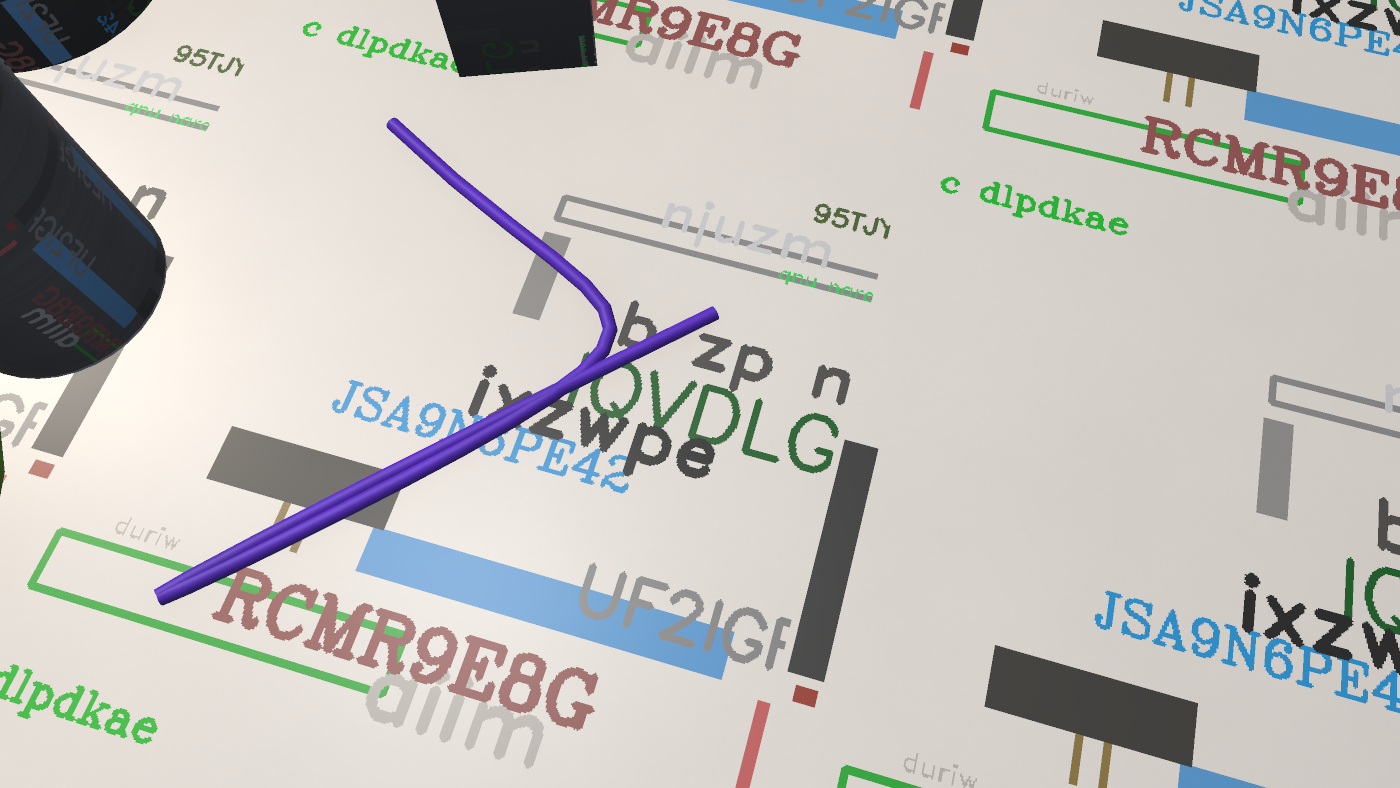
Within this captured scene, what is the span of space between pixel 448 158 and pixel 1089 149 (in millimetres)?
180

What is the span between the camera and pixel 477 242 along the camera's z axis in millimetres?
271

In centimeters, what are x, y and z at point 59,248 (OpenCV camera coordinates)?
(-14.0, -3.2, 22.1)

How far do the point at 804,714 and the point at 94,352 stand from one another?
0.19 metres

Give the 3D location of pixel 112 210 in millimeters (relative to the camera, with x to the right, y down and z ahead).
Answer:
(-138, -43, 237)

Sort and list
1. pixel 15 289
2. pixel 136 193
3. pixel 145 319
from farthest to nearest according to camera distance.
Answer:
1. pixel 136 193
2. pixel 145 319
3. pixel 15 289

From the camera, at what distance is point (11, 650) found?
229mm

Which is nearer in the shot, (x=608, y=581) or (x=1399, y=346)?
(x=608, y=581)

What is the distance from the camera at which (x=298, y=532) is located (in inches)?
9.31

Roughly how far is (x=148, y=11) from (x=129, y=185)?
61mm

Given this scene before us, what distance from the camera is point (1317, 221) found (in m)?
0.28

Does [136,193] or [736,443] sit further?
[136,193]

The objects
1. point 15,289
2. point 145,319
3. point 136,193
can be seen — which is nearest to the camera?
point 15,289

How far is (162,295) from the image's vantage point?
10.38 inches

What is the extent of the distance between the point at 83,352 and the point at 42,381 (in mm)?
19

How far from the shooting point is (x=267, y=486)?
24.4 centimetres

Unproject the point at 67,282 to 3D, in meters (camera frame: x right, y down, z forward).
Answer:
(-0.142, -0.025, 0.228)

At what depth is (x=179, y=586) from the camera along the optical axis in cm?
23.1

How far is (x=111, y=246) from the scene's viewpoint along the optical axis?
0.776 feet

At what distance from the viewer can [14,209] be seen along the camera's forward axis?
0.677 feet

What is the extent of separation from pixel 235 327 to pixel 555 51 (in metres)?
0.12

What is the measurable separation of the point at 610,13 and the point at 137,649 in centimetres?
21.2
